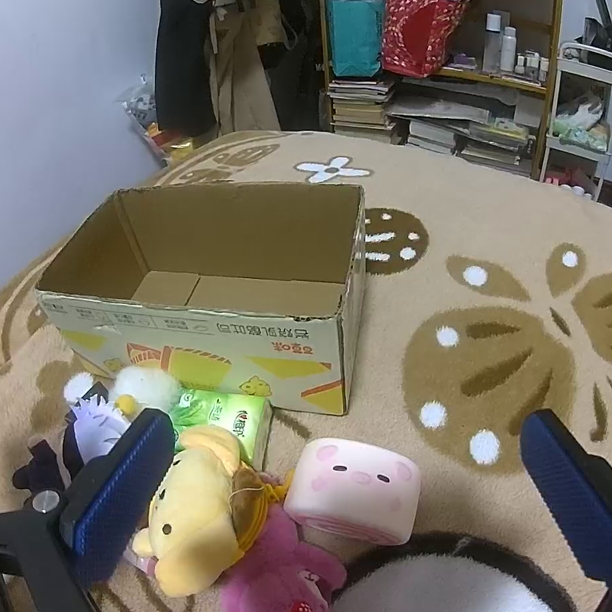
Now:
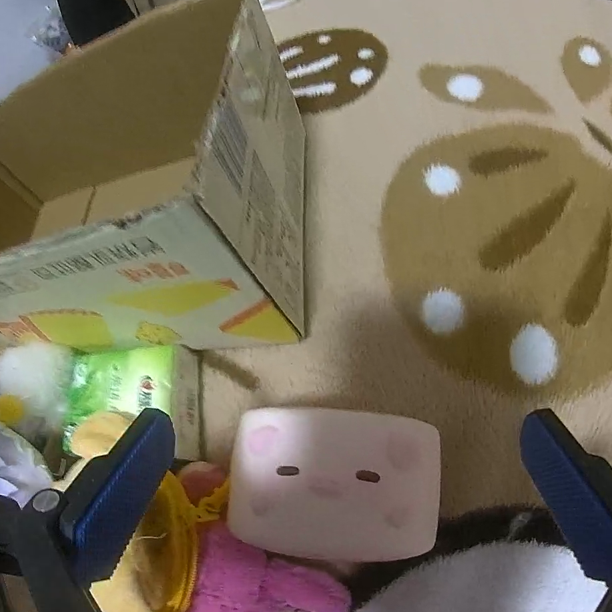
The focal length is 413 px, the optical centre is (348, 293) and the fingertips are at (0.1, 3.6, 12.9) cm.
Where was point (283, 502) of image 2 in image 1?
[332, 485]
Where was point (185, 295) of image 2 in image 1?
[296, 366]
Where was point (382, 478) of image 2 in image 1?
[391, 482]
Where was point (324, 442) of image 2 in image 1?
[363, 457]
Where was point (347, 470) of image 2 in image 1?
[373, 473]
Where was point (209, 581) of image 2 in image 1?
[262, 540]
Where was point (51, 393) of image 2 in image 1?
[163, 405]
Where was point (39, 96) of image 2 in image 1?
[190, 198]
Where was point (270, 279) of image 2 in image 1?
[345, 371]
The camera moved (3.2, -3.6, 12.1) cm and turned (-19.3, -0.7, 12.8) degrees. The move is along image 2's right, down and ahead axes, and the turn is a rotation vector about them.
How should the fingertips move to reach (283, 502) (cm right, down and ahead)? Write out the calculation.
Match in image 1: (332, 485)
Lens distortion: large, but it has little effect on this depth
With the camera's turn undone = (332, 485) rotated by (19.3, 0.7, -12.8) degrees = (363, 333)
Parallax in y = 333 − 502 = -169 px
Pixels from centre = 333 − 293 = 40 px
Depth = (focal length × move down − pixels from centre × move ahead) / parallax = (413 × (-3.6) − 40 × 12.1) / (-169) = (-1486.8 − 484) / (-169) = -1970.8 / (-169) = 11.7 cm
Right of the camera ≈ -2.0 cm
Down from the camera ≈ 6.6 cm
Offset = (right, down, depth) − fingertips = (-2.0, 6.6, 11.7) − (0.1, 3.6, 12.9) = (-2.1, 3.0, -1.2) cm
Would closing now pinch that exact spot? no
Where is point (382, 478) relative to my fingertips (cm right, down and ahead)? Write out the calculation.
Match in image 1: (391, 482)
Lens distortion: large, but it has little effect on this depth
With the camera's turn undone = (391, 482) rotated by (19.3, 0.7, -12.8) degrees = (415, 319)
Parallax in y = 319 − 478 = -159 px
Pixels from centre = 319 − 293 = 26 px
Depth = (focal length × move down − pixels from centre × move ahead) / parallax = (413 × (-3.6) − 26 × 12.1) / (-159) = (-1486.8 − 314.6) / (-159) = -1801.4 / (-159) = 11.3 cm
Right of the camera ≈ 1.0 cm
Down from the camera ≈ 5.5 cm
Offset = (right, down, depth) − fingertips = (1.0, 5.5, 11.3) − (0.1, 3.6, 12.9) = (0.9, 1.9, -1.6) cm
Would closing now pinch that exact spot? maybe
